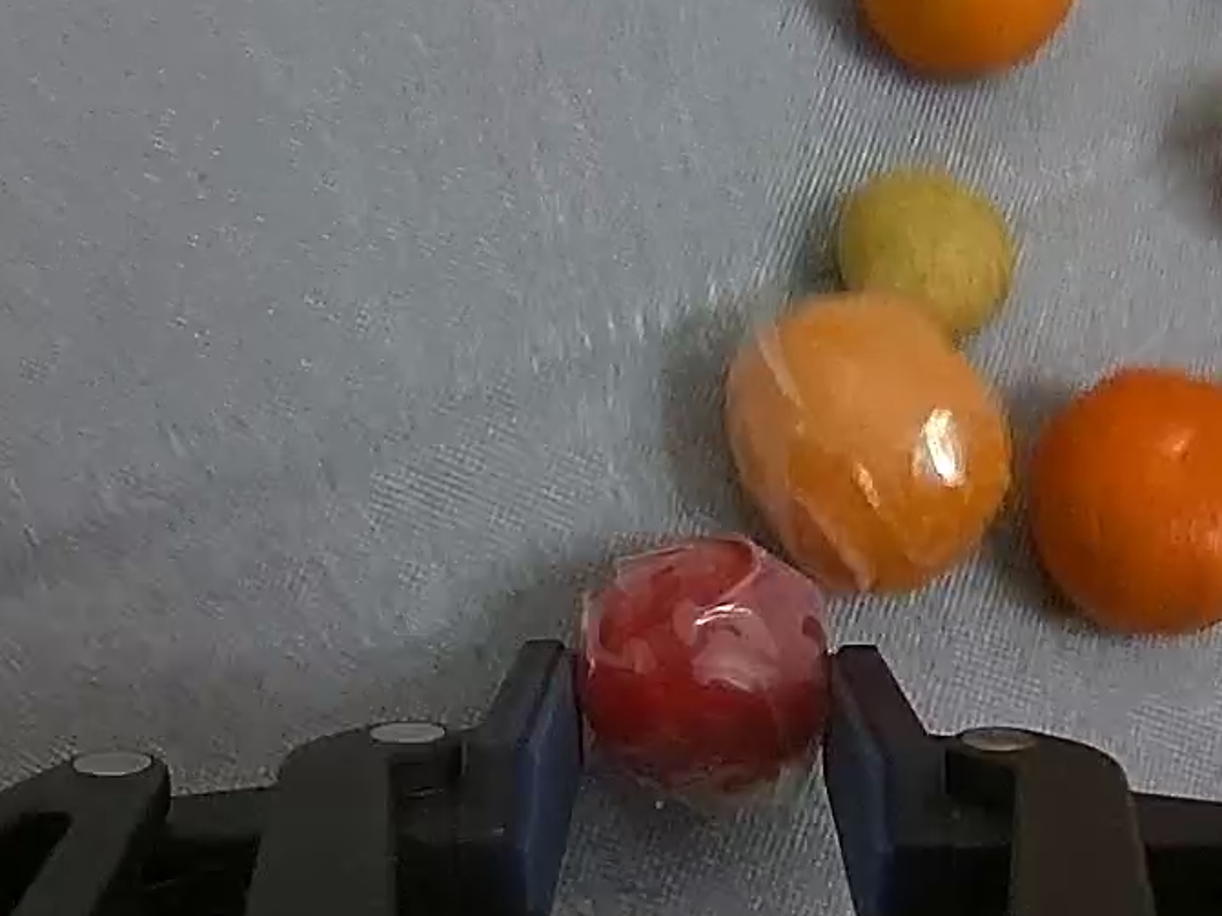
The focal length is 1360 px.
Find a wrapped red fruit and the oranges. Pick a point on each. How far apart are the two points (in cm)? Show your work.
Wrapped red fruit: at (707, 681), depth: about 13.4 cm
Oranges: at (1155, 499), depth: about 16.8 cm
Difference in the image plane: about 5.9 cm
Depth difference = 16.8 - 13.4 = 3.4 cm
Distance = sqrt(difference in the image plane^2 + depth difference^2) = sqrt(5.9^2 + 3.4^2) = 6.8 cm
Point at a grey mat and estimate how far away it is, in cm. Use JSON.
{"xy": [17, 226], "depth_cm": 18.4}
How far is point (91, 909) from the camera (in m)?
0.072
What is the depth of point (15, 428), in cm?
17.2
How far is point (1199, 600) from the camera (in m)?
0.168
